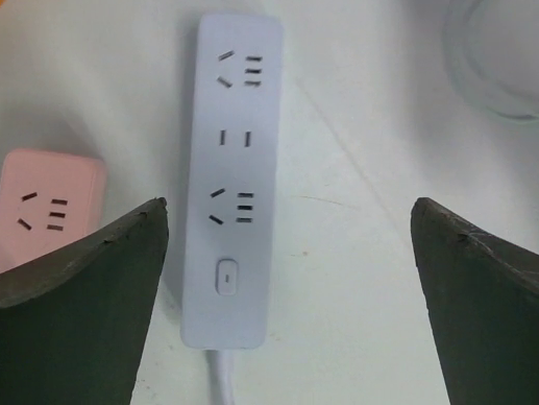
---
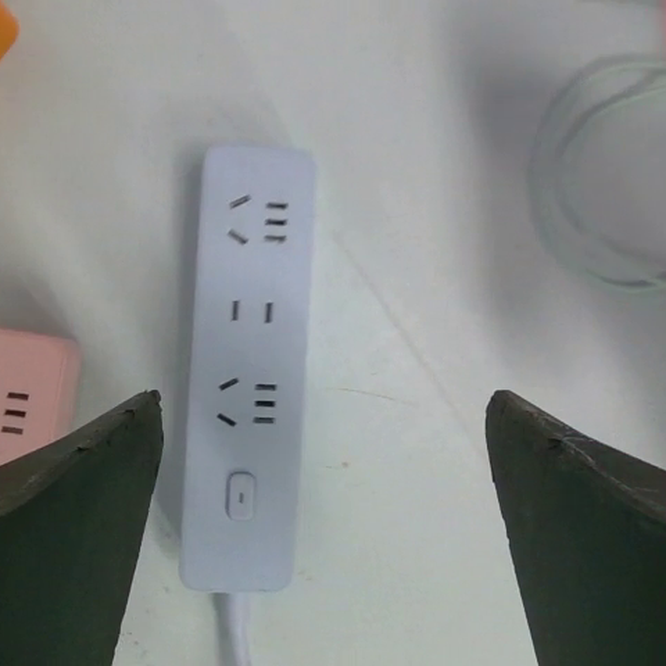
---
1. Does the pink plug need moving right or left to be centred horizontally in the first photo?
right
